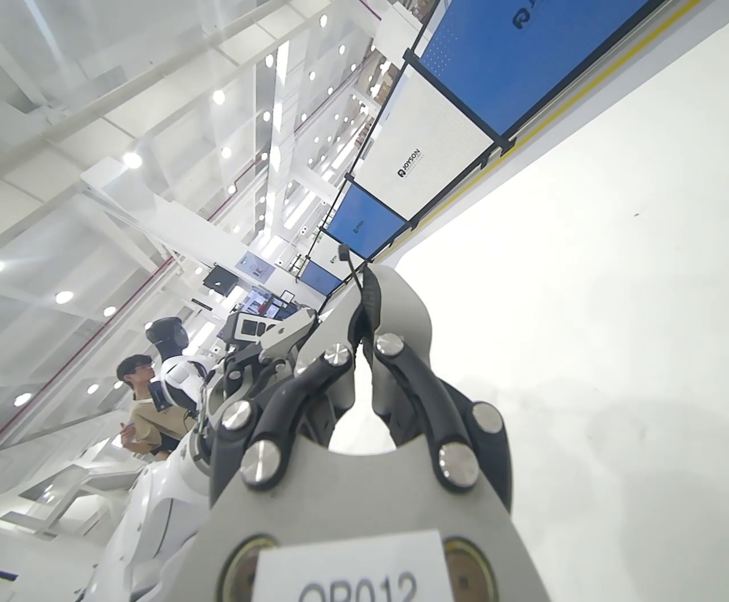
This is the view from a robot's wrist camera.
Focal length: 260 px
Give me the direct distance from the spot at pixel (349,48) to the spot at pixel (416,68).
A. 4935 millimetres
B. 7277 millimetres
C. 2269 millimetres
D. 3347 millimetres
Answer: A
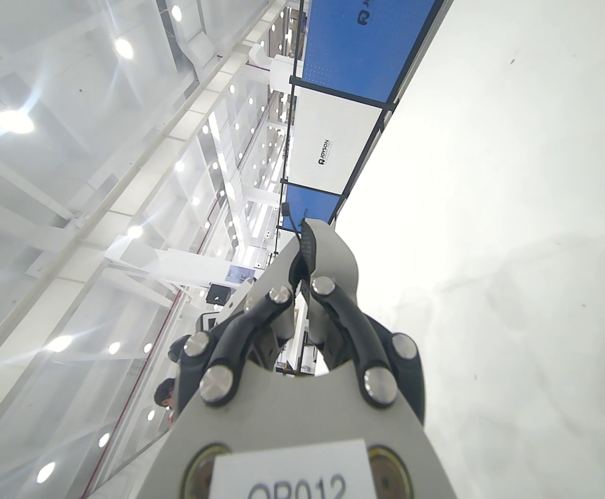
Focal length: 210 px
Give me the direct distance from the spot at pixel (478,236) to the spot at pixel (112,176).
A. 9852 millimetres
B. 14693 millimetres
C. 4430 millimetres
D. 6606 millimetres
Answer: C
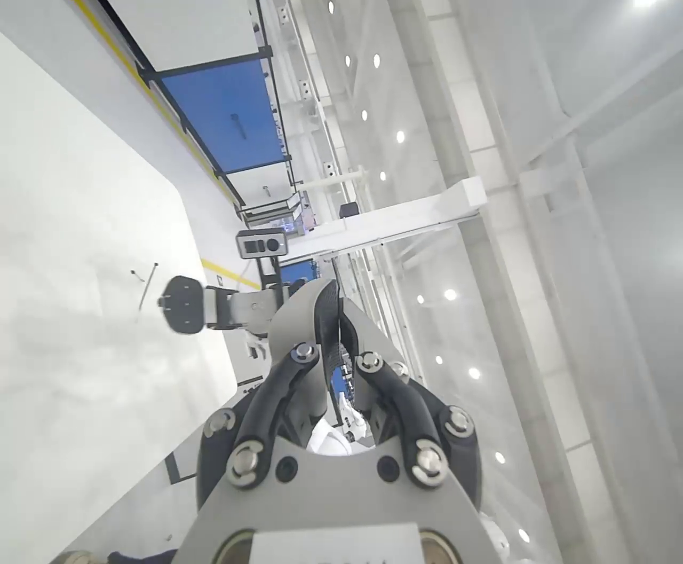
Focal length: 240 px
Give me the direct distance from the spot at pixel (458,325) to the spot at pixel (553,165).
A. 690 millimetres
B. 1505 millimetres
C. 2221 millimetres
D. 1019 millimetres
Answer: C
